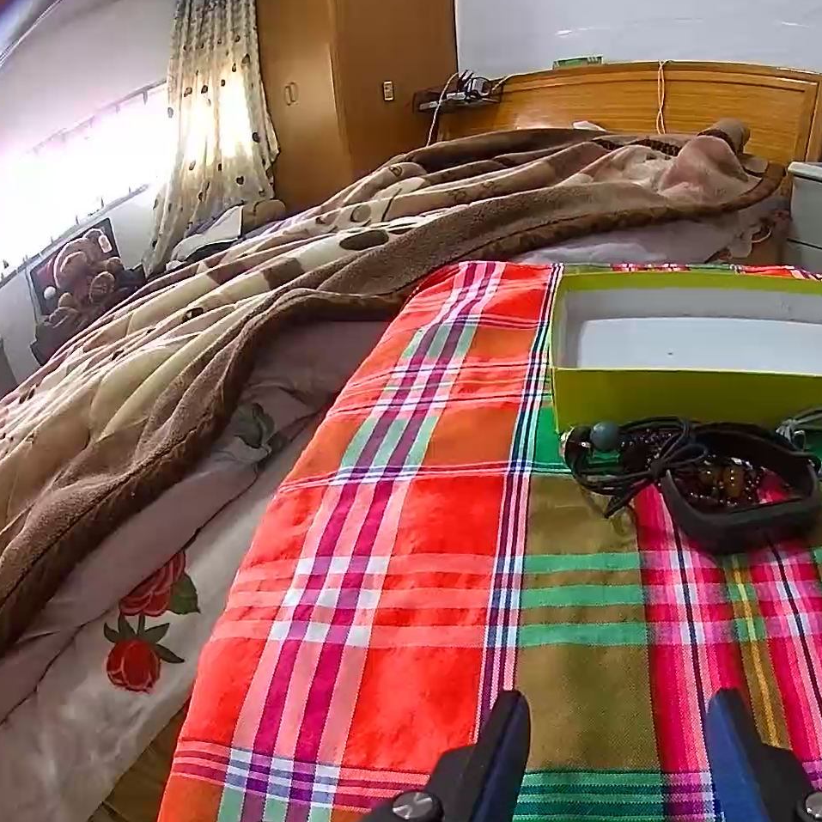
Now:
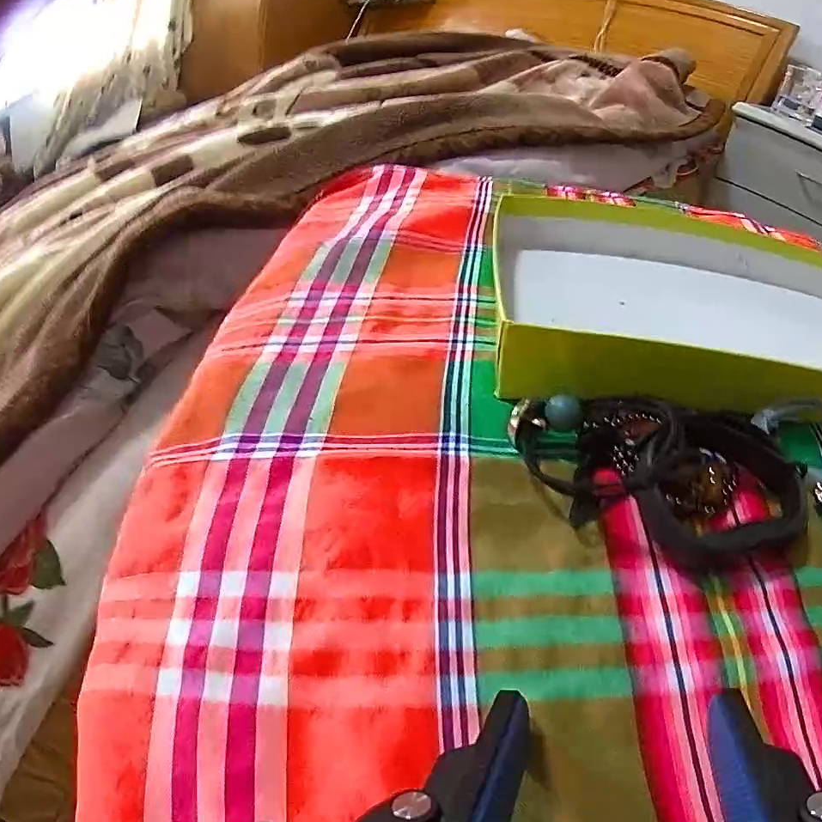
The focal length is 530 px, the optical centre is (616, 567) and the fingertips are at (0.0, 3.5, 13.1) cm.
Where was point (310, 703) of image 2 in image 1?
[386, 643]
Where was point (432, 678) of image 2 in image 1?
[483, 628]
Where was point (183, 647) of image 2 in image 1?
[294, 606]
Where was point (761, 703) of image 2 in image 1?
[770, 656]
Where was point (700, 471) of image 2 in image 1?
[723, 473]
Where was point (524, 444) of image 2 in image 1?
[573, 461]
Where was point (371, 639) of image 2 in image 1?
[440, 601]
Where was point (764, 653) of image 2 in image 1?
[775, 615]
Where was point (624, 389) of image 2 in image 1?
[658, 414]
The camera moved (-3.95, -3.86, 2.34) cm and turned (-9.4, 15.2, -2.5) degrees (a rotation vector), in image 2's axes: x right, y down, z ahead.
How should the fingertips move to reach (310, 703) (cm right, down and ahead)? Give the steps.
In image 1: (386, 643)
Lens distortion: too large to triangulate
Depth by eye: about 11.7 cm
Right of the camera: about -7.9 cm
Down from the camera: about 3.5 cm
Offset = (right, down, depth) - fingertips = (-7.9, 3.5, 11.7) - (0.0, 3.5, 13.1) = (-7.9, 0.0, -1.4) cm
Between the fingers? no
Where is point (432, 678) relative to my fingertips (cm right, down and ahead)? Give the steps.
In image 1: (483, 628)
Lens distortion: small
With the camera's turn undone = (483, 628) rotated by (9.4, -15.2, 2.5) degrees = (319, 532)
Shift in y = 532 - 678 = -146 px
Pixels from centre = 532 - 567 = -35 px
Depth = (focal length * move down - pixels from centre * move ahead) / shift = (530 * (-3.86) - (-35) * 2.34) / (-146) = (-2045.8 - (-81.9)) / (-146) = -1963.9 / (-146) = 13.5 cm
Right of the camera: about -5.0 cm
Down from the camera: about 3.0 cm
Offset = (right, down, depth) - fingertips = (-5.0, 3.0, 13.5) - (0.0, 3.5, 13.1) = (-5.0, -0.5, 0.4) cm
Between the fingers? maybe
